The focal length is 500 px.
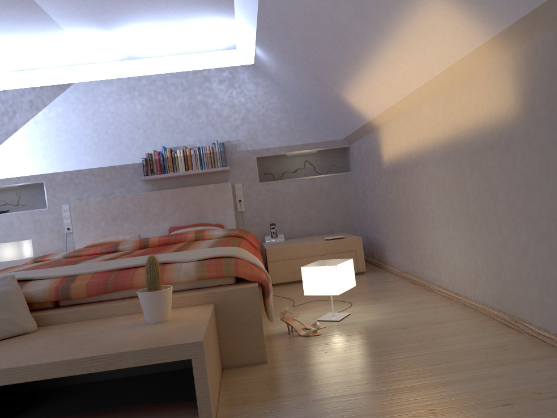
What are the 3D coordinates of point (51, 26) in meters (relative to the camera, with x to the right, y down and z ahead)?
(-1.87, -1.50, 4.13)

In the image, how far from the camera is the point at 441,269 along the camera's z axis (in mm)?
3221

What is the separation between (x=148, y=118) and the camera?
5.25 metres

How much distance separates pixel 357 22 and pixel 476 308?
5.69 ft

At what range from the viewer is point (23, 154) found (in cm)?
516

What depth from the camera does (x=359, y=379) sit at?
6.44 feet

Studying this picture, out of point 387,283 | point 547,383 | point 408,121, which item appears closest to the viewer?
point 547,383

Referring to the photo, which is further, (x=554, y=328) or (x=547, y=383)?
(x=554, y=328)

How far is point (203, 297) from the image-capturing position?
2288 mm

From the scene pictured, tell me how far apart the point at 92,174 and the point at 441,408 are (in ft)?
14.6

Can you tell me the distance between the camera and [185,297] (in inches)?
89.8

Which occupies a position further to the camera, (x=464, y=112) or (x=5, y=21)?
(x=5, y=21)

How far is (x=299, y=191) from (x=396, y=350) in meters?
3.23

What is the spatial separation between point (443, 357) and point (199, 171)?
3464 mm

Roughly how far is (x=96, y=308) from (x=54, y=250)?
3.29 m

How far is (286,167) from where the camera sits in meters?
5.65

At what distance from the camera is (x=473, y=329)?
244 centimetres

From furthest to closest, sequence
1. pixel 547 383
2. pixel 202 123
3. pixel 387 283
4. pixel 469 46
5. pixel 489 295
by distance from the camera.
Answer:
pixel 202 123 > pixel 387 283 > pixel 489 295 > pixel 469 46 > pixel 547 383

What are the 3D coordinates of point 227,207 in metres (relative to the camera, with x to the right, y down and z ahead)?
(-0.53, -0.01, 5.21)

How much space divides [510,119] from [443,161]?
0.78m

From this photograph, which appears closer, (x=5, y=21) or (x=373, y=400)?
(x=373, y=400)

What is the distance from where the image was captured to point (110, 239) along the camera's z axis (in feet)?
16.6

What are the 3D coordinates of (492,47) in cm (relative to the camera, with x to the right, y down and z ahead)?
(94, -71, 220)
